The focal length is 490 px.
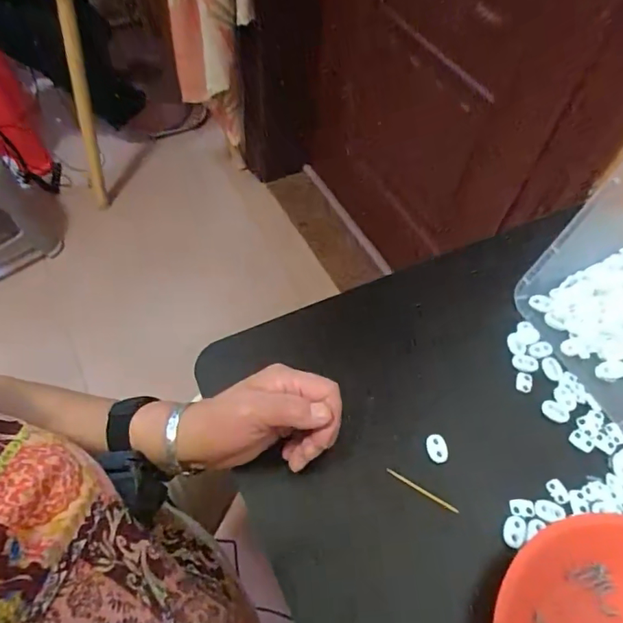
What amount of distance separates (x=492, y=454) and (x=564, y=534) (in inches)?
3.15

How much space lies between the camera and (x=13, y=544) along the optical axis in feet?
0.77

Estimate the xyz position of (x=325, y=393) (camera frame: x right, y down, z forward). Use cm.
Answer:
(1.0, 5.9, 35.3)

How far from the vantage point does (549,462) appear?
1.338 feet

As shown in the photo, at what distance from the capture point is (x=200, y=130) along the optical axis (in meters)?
1.72

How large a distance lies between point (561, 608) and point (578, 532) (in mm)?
52

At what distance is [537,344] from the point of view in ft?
1.51

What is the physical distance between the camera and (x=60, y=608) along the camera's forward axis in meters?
0.23

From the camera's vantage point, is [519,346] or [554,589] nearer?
[554,589]

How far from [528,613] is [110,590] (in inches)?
10.77

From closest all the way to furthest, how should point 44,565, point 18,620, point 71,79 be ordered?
point 18,620, point 44,565, point 71,79

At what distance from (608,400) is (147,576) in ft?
1.29

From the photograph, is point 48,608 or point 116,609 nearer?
point 48,608

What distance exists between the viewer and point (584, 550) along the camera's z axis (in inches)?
14.06

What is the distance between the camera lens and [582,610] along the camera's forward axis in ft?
1.14

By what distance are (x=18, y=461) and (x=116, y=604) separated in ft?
0.31

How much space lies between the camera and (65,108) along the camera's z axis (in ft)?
4.74

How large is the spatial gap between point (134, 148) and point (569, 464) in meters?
1.75

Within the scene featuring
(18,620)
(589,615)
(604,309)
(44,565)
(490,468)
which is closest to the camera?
(18,620)

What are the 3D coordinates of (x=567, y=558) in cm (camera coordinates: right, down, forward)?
(18.4, 17.8, 35.6)

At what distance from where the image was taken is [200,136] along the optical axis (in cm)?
171.3

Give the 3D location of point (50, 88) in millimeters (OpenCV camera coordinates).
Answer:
(-744, -637, 1411)

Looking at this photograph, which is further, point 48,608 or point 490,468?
point 490,468
